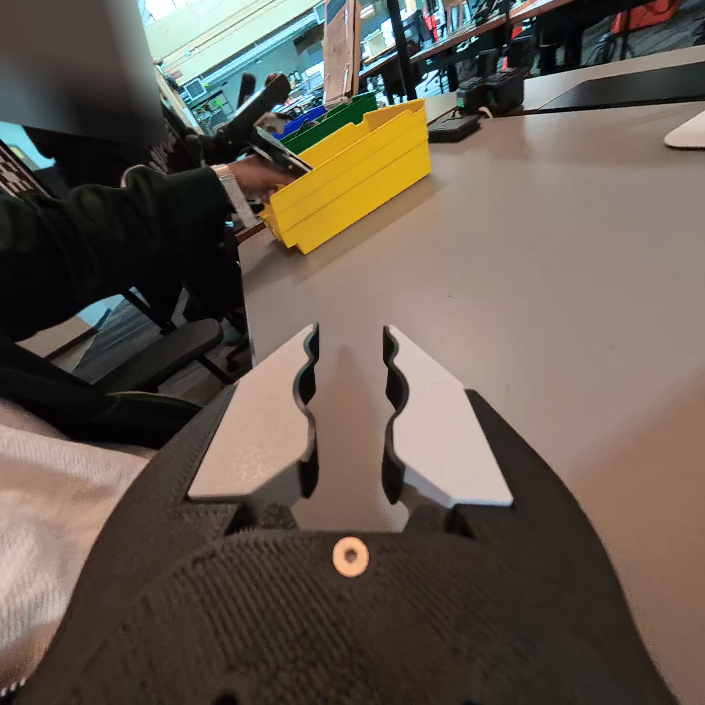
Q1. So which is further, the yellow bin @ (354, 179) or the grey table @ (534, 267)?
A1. The yellow bin

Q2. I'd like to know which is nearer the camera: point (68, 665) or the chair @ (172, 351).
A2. Point (68, 665)

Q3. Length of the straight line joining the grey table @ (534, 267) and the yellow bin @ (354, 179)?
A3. Roughly 12.6 inches

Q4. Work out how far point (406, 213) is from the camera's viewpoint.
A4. Roughly 17.6 inches

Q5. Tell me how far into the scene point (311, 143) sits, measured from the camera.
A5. Roughly 31.4 inches

